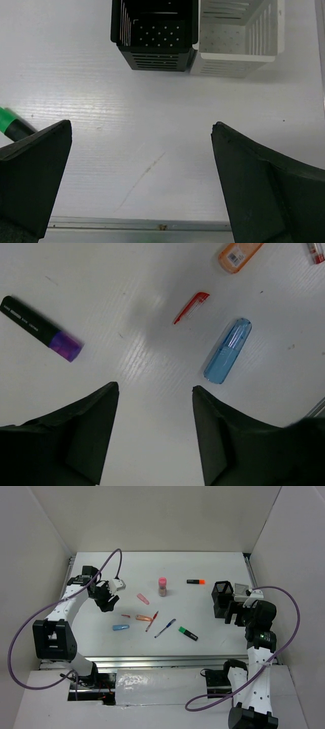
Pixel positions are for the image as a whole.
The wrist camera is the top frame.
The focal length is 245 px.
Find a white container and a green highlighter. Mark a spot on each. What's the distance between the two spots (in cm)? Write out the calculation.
White container: at (237, 25), depth: about 33.6 cm
Green highlighter: at (8, 123), depth: about 33.2 cm
Offset in the image plane: about 34.3 cm
Depth offset = 33.6 - 33.2 = 0.4 cm
Total distance = sqrt(offset in the image plane^2 + depth offset^2) = sqrt(34.3^2 + 0.4^2) = 34.3 cm
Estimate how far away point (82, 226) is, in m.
0.327
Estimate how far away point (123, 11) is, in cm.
26.3
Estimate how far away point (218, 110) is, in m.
0.327
